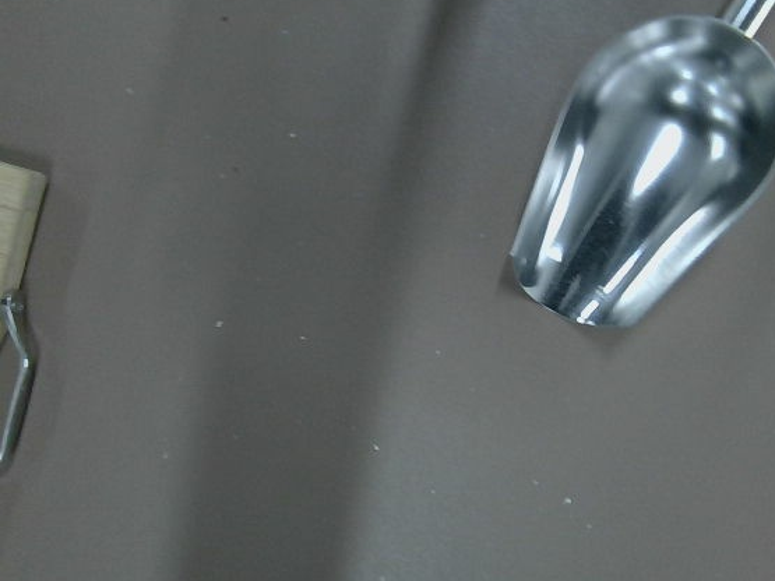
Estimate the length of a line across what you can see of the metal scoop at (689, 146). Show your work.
Actual size: about 9.8 cm
Edges: (574, 89), (764, 184)
Size in pixels = sqrt((764 - 574)^2 + (184 - 89)^2) = 212 px
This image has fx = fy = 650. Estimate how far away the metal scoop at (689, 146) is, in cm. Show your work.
Depth = focal length * actual size / size in pixels = 650 * 9.8 / 212 = 30.0 cm
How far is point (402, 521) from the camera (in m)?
0.333
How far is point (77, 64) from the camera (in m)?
0.324
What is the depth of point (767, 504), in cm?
33.4
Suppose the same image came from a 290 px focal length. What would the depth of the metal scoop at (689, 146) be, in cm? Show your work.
Depth = focal length * actual size / size in pixels = 290 * 9.8 / 212 = 13.4 cm
